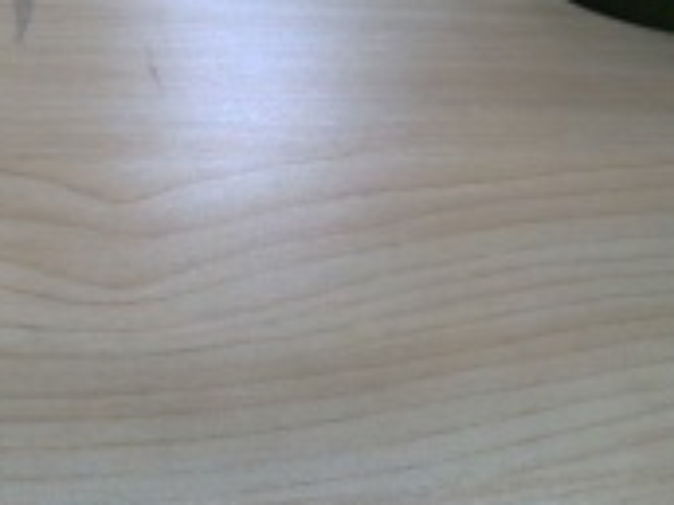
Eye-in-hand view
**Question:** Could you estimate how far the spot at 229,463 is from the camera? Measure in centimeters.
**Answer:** 14.4 centimeters

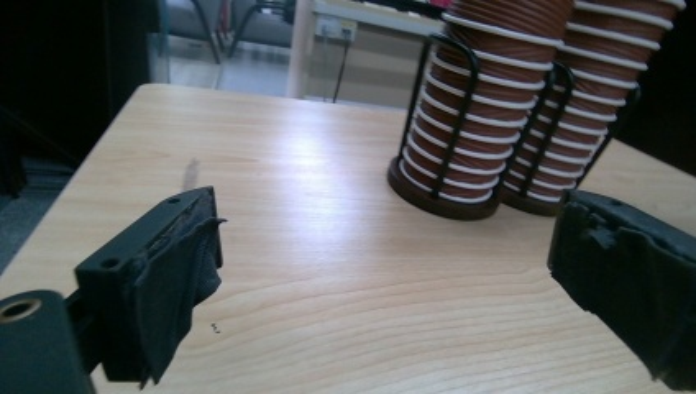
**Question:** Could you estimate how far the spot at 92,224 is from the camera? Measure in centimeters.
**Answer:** 21.2 centimeters

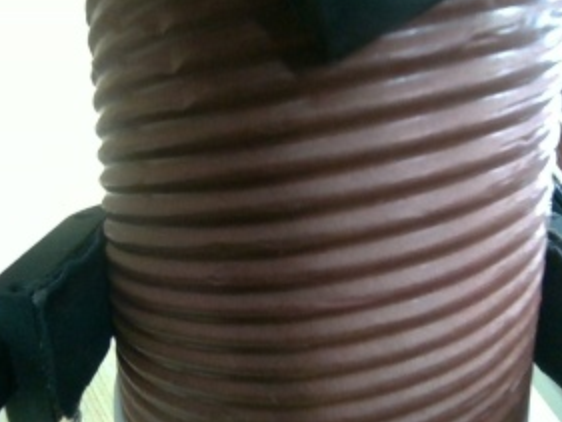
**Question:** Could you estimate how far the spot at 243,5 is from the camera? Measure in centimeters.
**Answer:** 4.5 centimeters

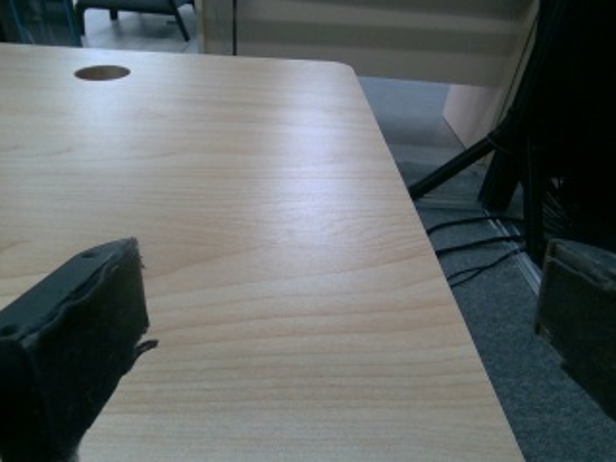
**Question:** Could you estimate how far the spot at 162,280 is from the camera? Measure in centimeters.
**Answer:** 18.0 centimeters

